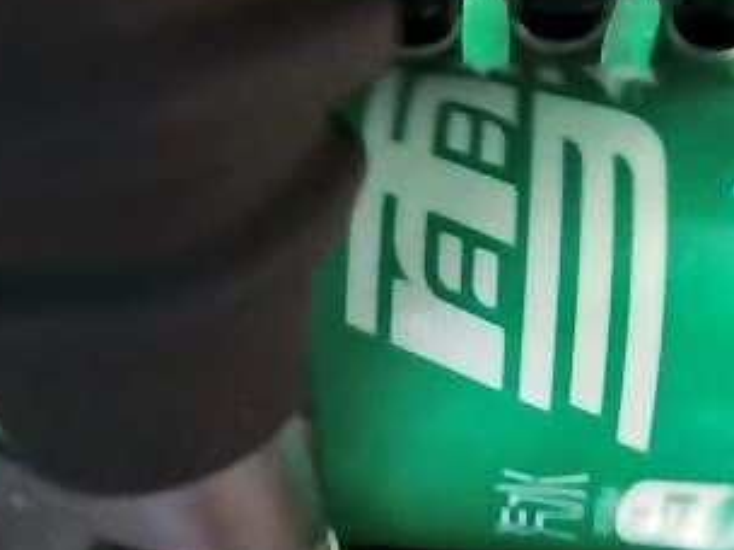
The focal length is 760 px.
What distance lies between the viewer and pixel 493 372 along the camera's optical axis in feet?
0.296

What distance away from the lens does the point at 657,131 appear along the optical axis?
3.70 inches

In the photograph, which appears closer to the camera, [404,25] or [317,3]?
[317,3]

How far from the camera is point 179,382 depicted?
6.4 cm

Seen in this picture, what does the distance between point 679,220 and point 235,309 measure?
2.19 inches

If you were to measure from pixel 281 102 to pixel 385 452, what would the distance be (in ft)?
0.172

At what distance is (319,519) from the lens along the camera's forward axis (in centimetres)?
8.6

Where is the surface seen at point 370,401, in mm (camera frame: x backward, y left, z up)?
(-94, 0, -16)

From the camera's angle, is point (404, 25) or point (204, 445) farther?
point (404, 25)

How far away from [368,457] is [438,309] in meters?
0.022

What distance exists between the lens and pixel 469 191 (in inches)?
3.63

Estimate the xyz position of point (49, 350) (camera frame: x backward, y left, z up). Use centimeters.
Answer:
(-6.0, 2.4, -0.6)

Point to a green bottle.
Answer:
(609, 317)

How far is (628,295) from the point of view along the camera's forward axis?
0.290ft

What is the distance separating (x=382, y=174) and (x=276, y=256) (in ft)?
0.116

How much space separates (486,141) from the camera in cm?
9.5

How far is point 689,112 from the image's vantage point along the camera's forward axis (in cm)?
9.5
